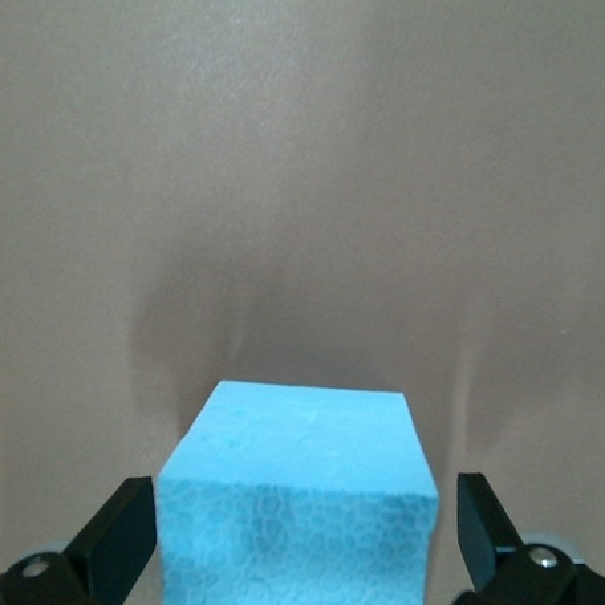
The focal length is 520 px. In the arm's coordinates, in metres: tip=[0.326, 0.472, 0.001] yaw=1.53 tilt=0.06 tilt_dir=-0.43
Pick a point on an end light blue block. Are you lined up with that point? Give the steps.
End light blue block: at (296, 506)
Where the gripper would land: (307, 475)
Error right in the picture ~ 0.003 m
Error up in the picture ~ 0.026 m (measured parallel to the ground, though from here the point appears below the landing spot)
Picture right, in the arm's axes = (cos(yaw), sin(yaw)) = (cos(1.53), sin(1.53)) = (0.041, 0.999)
Picture up, in the arm's axes = (-sin(yaw), cos(yaw)) = (-0.999, 0.041)
Move = error right * picture right + error up * picture up = 0.003 * (0.041, 0.999) + 0.026 * (-0.999, 0.041) = (-0.026, 0.004) m
Goal = tip + move = (0.326, 0.472) + (-0.026, 0.004) = (0.300, 0.476) m
Distance to move = sqrt((-0.026)**2 + 0.004**2) = 0.026 m
Lined up (within 0.02 m)? 0.026 >= 0.02, so no
